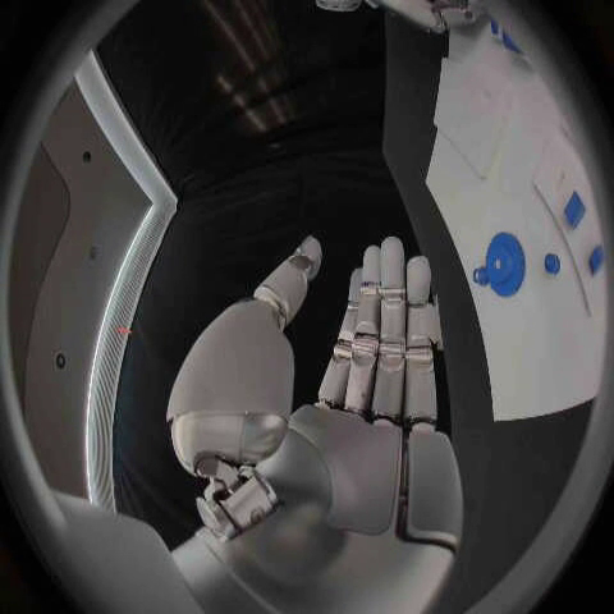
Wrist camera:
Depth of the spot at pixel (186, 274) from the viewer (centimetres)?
About 102.9cm.

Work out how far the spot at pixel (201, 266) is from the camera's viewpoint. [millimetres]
Approximately 989mm.

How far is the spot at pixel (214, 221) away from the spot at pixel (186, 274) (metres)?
approx 0.364m

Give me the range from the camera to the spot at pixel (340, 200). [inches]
The camera is 32.2in from the spot at pixel (340, 200).

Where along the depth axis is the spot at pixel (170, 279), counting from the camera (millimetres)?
Its depth is about 1088mm.

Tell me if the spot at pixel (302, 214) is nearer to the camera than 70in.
yes

